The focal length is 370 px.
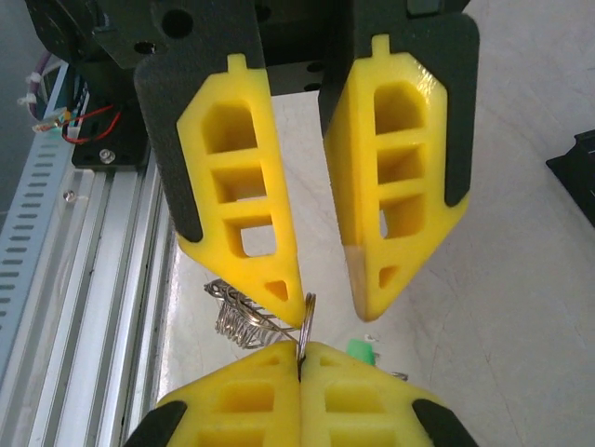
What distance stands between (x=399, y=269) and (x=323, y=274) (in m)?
0.22

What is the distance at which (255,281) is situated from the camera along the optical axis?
0.08 metres

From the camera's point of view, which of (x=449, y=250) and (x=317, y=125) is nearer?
(x=449, y=250)

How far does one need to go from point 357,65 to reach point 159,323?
10.73 inches

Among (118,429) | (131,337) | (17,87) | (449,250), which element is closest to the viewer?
(118,429)

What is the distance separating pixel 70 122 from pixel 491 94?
438 millimetres

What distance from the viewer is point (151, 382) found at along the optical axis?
0.896 ft

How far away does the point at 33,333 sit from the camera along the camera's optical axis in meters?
0.28

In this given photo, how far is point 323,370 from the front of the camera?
0.247ft

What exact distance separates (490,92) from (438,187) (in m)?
0.39

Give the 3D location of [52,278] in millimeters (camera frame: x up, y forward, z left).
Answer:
(-45, 303, 202)

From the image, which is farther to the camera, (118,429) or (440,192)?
(118,429)

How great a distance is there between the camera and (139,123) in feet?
1.18

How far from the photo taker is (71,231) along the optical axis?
32.1 cm

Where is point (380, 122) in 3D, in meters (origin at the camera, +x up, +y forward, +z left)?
(0.025, 0.088, -0.021)

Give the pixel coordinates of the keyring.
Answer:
(306, 321)

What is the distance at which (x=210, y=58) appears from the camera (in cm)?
7.2

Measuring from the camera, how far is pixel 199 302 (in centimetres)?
29.7
